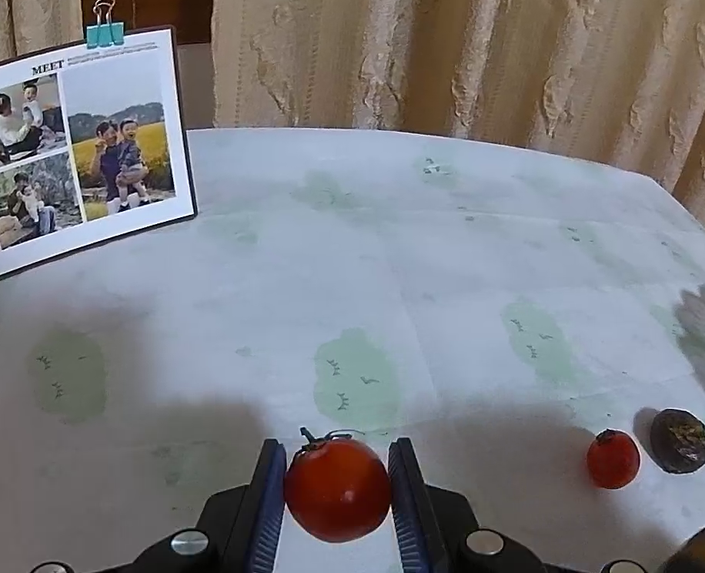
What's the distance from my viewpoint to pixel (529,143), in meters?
0.698 m

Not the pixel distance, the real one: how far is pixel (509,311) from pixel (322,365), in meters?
0.133 m

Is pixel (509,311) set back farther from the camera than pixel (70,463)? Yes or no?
yes

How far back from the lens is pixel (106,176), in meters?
0.288 m

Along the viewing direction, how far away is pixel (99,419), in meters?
0.199 m

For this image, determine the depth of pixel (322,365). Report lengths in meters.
0.245 m

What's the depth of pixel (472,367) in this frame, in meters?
0.258 m

